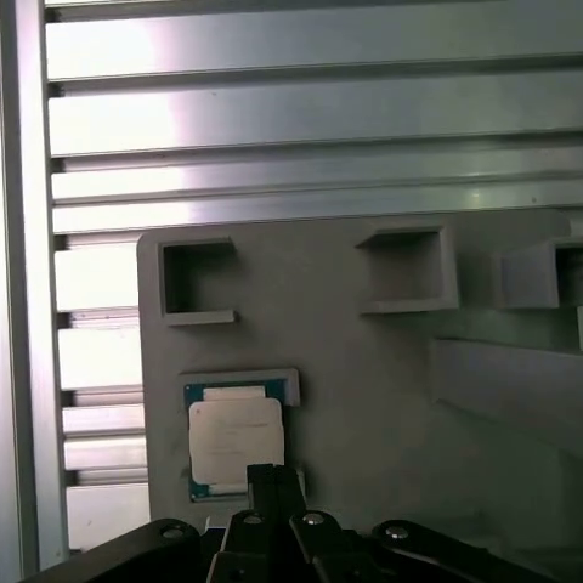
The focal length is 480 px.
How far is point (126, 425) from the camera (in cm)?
24.3
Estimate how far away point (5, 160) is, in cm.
24.7
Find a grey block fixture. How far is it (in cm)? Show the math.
Position in the image: (562, 260)
Endpoints: (553, 239), (558, 306)
Apparent size = sqrt((558 - 553)^2 + (306 - 239)^2) = 67 px
Physical size: about 2.8 cm
Depth = focal length * physical size / apparent size = 480 * 2.8 / 67 = 20.1 cm
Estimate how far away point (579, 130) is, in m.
0.25
